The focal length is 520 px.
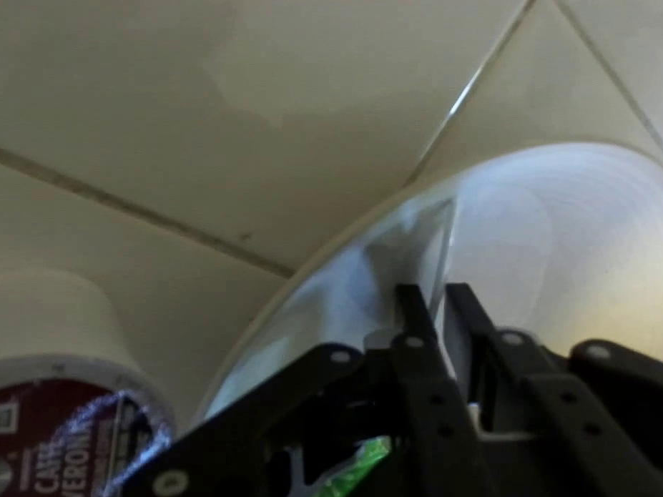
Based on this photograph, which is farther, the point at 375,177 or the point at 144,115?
the point at 375,177

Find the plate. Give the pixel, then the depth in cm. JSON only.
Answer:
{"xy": [577, 154], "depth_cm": 16.9}

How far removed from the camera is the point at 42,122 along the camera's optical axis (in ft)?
0.378

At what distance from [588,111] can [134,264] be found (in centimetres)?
15.9

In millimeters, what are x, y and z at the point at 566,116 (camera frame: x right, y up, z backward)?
(81, 46, -180)

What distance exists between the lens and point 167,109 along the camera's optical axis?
0.125m

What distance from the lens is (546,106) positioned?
0.175m

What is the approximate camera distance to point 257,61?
129mm

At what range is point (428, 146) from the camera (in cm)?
16.2

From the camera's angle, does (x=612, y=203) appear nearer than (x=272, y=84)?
No

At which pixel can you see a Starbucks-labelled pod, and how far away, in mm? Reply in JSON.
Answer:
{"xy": [26, 441], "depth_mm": 96}

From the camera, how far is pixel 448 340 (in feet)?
0.542

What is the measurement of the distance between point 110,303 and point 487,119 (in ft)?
0.409

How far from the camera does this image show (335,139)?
14.7cm

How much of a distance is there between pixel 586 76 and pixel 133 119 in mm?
145

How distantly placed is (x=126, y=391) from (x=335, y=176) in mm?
81

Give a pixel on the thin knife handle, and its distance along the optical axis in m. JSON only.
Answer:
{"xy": [445, 252], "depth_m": 0.173}

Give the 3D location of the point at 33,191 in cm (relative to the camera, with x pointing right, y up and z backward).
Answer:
(-6.7, 1.3, -12.1)

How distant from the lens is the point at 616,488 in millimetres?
72

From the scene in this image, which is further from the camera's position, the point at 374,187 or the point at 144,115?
the point at 374,187
